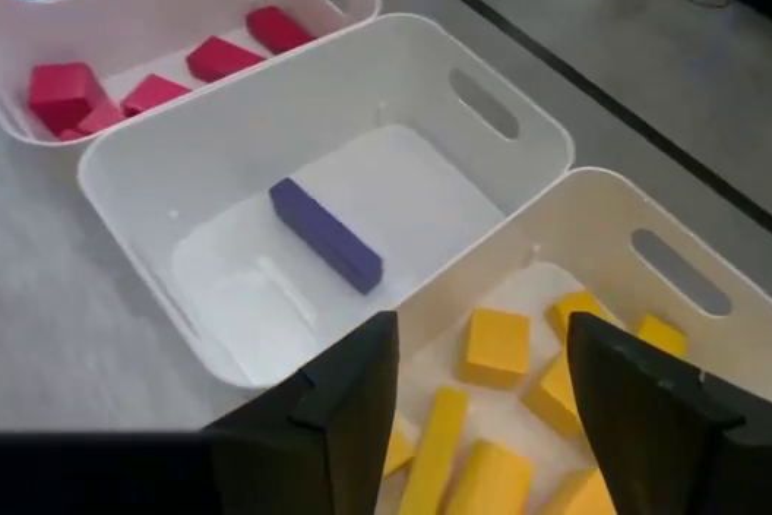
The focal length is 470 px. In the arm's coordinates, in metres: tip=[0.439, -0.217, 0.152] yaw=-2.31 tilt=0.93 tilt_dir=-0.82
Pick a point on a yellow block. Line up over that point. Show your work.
Yellow block: at (430, 470)
Where the gripper would land: (427, 436)
Error right in the image ≈ 0.001 m
Error up in the image ≈ -0.014 m
Image right, in the arm's axes = (cos(yaw), sin(yaw)) = (cos(-2.31), sin(-2.31)) = (-0.674, -0.739)
Image up, in the arm's axes = (-sin(yaw), cos(yaw)) = (0.739, -0.674)
Move = error right * image right + error up * image up = 0.001 * (-0.674, -0.739) + (-0.014) * (0.739, -0.674) = (-0.011, 0.009) m
Goal = tip + move = (0.439, -0.217) + (-0.011, 0.009) = (0.428, -0.208) m
Distance to move = sqrt((-0.011)^2 + 0.009^2) = 0.014 m
Lined up to begin with (within 0.02 m)? 0.014 < 0.02, so yes
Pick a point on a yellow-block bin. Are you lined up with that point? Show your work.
Yellow-block bin: at (496, 353)
Where the gripper would land: (427, 436)
Error right in the image ≈ 0.033 m
Error up in the image ≈ 0.038 m
Image right, in the arm's axes = (cos(yaw), sin(yaw)) = (cos(-2.31), sin(-2.31)) = (-0.674, -0.739)
Image up, in the arm's axes = (-sin(yaw), cos(yaw)) = (0.739, -0.674)
Move = error right * image right + error up * image up = 0.033 * (-0.674, -0.739) + 0.038 * (0.739, -0.674) = (0.006, -0.050) m
Goal = tip + move = (0.439, -0.217) + (0.006, -0.050) = (0.445, -0.267) m
Distance to move = sqrt(0.006^2 + (-0.050)^2) = 0.050 m
Lined up (within 0.02 m)? 0.050 >= 0.02, so no
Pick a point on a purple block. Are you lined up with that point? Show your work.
Purple block: at (307, 217)
Where the gripper would land: (427, 436)
Error right in the image ≈ -0.066 m
Error up in the image ≈ 0.111 m
Image right, in the arm's axes = (cos(yaw), sin(yaw)) = (cos(-2.31), sin(-2.31)) = (-0.674, -0.739)
Image up, in the arm's axes = (-sin(yaw), cos(yaw)) = (0.739, -0.674)
Move = error right * image right + error up * image up = -0.066 * (-0.674, -0.739) + 0.111 * (0.739, -0.674) = (0.127, -0.026) m
Goal = tip + move = (0.439, -0.217) + (0.127, -0.026) = (0.566, -0.243) m
Distance to move = sqrt(0.127^2 + (-0.026)^2) = 0.130 m
Lined up (within 0.02 m)? 0.130 >= 0.02, so no
